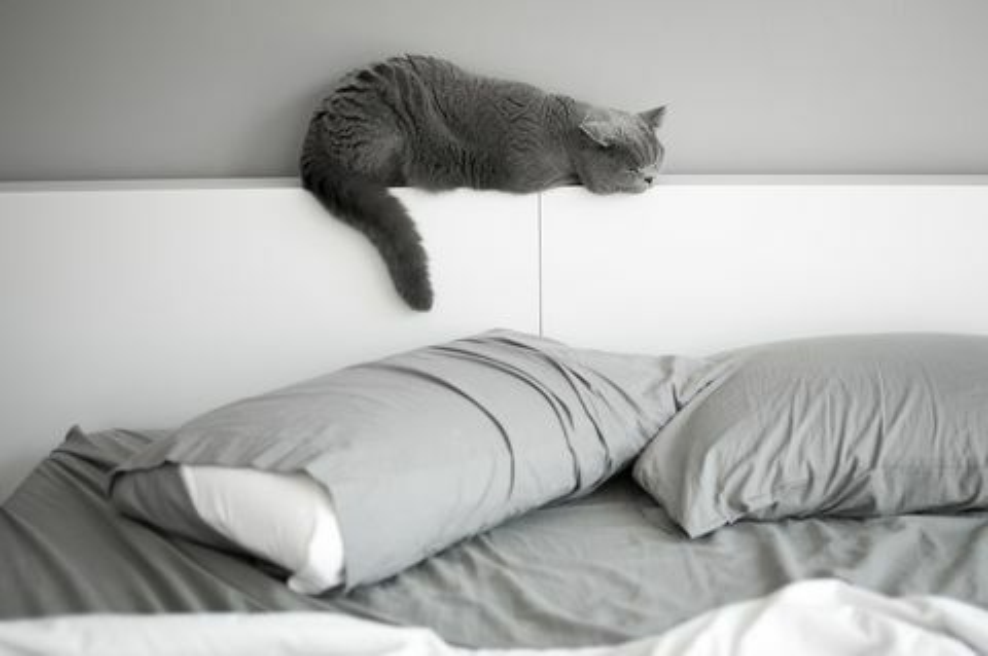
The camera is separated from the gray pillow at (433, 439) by 134.7 centimetres.
